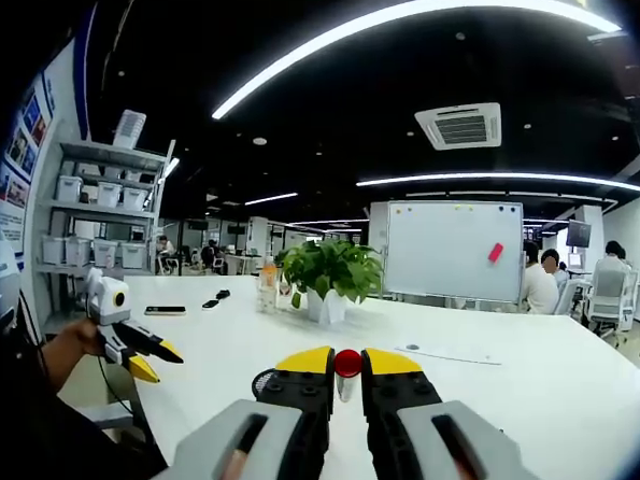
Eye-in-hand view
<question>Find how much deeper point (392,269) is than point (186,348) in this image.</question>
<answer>approximately 993 mm</answer>
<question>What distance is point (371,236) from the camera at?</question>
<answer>approximately 4728 mm</answer>
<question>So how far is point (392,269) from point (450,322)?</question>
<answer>approximately 694 mm</answer>
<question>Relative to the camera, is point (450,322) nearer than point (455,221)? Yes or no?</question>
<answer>yes</answer>
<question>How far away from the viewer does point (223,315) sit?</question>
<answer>approximately 739 mm</answer>
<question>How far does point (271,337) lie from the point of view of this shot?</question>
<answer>approximately 593 mm</answer>
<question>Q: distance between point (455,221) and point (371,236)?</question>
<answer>approximately 3550 mm</answer>
